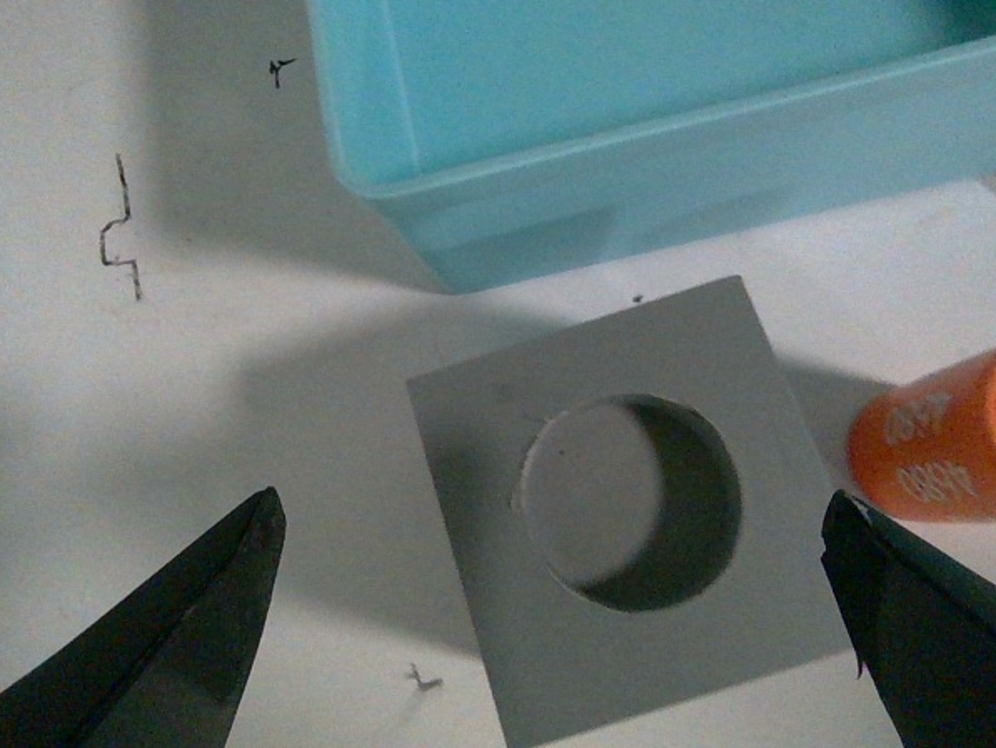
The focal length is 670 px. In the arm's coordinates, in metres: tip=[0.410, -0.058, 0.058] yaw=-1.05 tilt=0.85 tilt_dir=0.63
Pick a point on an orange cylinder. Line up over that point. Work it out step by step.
Orange cylinder: pixel (933, 439)
Where the gripper would land: (541, 526)
Offset right in the image: about 0.103 m
Offset up in the image: about 0.024 m
Image right, in the arm's axes = (cos(yaw), sin(yaw)) = (cos(-1.05), sin(-1.05)) = (0.498, -0.867)
Image up, in the arm's axes = (-sin(yaw), cos(yaw)) = (0.867, 0.498)
Move = offset right * image right + offset up * image up = 0.103 * (0.498, -0.867) + 0.024 * (0.867, 0.498) = (0.072, -0.077) m
Target = tip + move = (0.410, -0.058) + (0.072, -0.077) = (0.482, -0.135) m
Length of the move = sqrt(0.072^2 + (-0.077)^2) = 0.105 m
Lined up already (within 0.02 m)? 0.105 >= 0.02, so no
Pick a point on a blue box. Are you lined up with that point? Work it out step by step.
Blue box: pixel (548, 109)
Where the gripper would land: (541, 526)
Offset right in the image: about 0.004 m
Offset up in the image: about 0.170 m
Image right, in the arm's axes = (cos(yaw), sin(yaw)) = (cos(-1.05), sin(-1.05)) = (0.498, -0.867)
Image up, in the arm's axes = (-sin(yaw), cos(yaw)) = (0.867, 0.498)
Move = offset right * image right + offset up * image up = 0.004 * (0.498, -0.867) + 0.170 * (0.867, 0.498) = (0.149, 0.081) m
Target = tip + move = (0.410, -0.058) + (0.149, 0.081) = (0.559, 0.023) m
Length of the move = sqrt(0.149^2 + 0.081^2) = 0.170 m
Lined up (within 0.02 m)? 0.170 >= 0.02, so no
